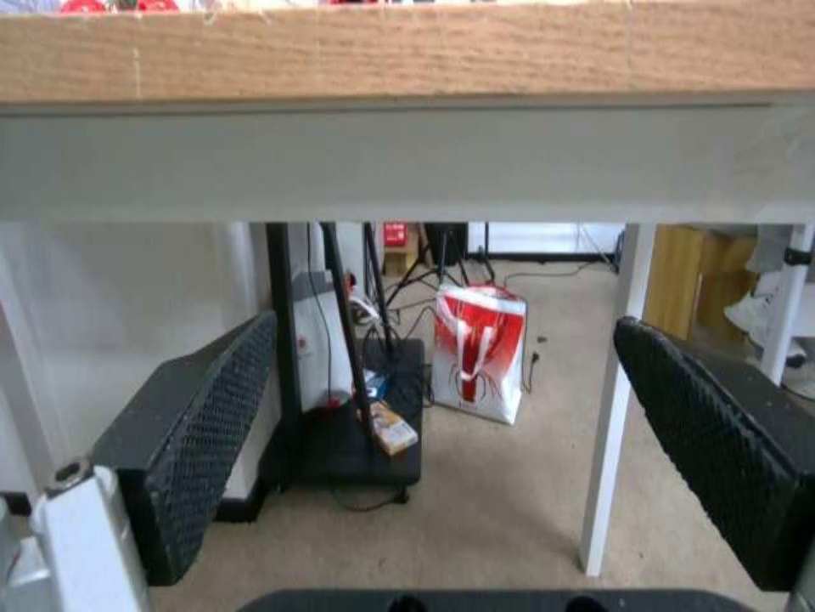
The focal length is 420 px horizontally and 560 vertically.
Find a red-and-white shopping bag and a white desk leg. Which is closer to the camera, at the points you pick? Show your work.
Red-and-white shopping bag: at (480, 320), depth ≈ 128.0 cm
White desk leg: at (632, 283), depth ≈ 69.9 cm
Compare the depths: 69.9 < 128.0
Answer: white desk leg
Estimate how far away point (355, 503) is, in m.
1.05
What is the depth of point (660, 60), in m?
0.11
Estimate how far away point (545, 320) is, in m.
2.02
